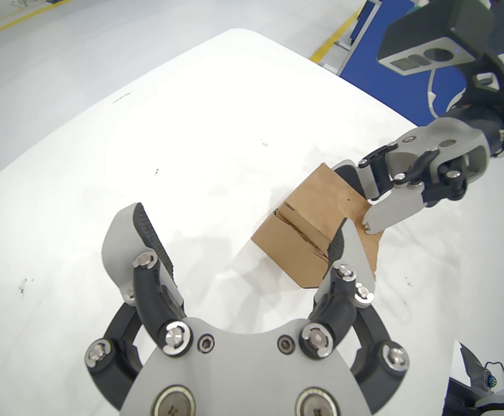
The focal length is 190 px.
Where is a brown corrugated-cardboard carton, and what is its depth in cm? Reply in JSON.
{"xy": [296, 236], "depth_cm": 16.3}
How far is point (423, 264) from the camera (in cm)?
25.6
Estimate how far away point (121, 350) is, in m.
0.069
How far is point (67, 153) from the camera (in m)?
0.218
